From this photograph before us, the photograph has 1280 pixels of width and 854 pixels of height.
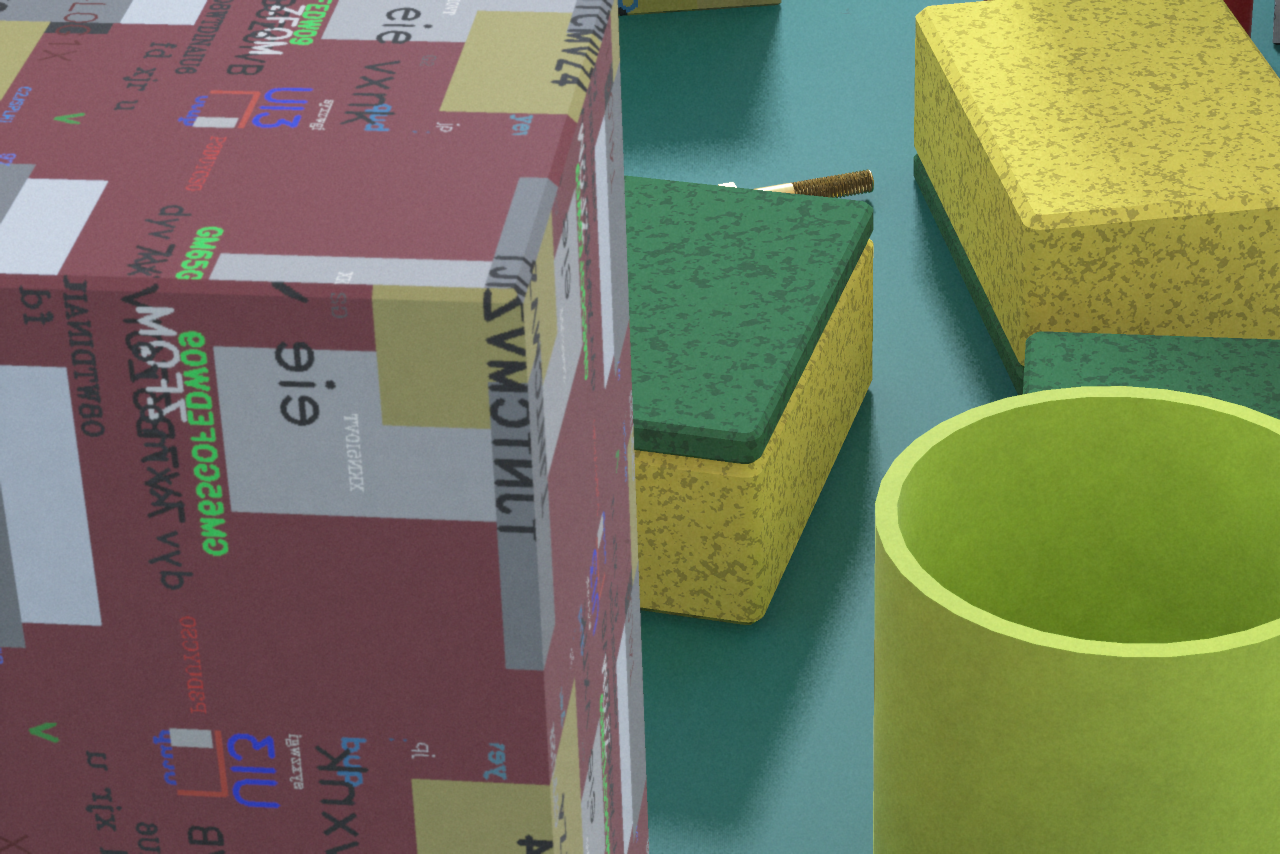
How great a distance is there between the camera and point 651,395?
0.563 m

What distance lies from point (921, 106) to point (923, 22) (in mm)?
18

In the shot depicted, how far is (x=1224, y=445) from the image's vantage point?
48.3 cm

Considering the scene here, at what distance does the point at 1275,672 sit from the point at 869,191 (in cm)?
28.0

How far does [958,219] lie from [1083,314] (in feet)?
0.181

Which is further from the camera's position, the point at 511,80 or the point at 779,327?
the point at 779,327

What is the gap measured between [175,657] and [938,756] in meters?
0.199

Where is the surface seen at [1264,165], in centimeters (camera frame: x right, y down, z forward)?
(11.6, -4.9, 62.7)

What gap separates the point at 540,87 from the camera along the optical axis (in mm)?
281

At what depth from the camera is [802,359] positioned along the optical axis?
0.576 meters

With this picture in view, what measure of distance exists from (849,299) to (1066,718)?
0.598ft

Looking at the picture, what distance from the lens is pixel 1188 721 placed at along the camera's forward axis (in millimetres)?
435

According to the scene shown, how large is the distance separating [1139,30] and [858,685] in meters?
0.184

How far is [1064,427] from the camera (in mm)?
487

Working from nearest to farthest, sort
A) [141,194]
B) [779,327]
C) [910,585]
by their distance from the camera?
[141,194] → [910,585] → [779,327]

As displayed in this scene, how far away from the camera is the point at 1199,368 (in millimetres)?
592

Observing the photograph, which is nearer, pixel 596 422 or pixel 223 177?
pixel 223 177

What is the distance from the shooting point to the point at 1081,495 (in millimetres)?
493

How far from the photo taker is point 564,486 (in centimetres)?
27.7

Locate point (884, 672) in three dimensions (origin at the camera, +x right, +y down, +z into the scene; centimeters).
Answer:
(3.3, 3.4, 46.3)

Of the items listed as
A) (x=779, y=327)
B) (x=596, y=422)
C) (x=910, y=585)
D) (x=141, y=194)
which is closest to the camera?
(x=141, y=194)

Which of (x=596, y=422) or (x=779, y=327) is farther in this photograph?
(x=779, y=327)

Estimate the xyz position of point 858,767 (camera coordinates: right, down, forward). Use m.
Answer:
(0.035, 0.054, 0.538)
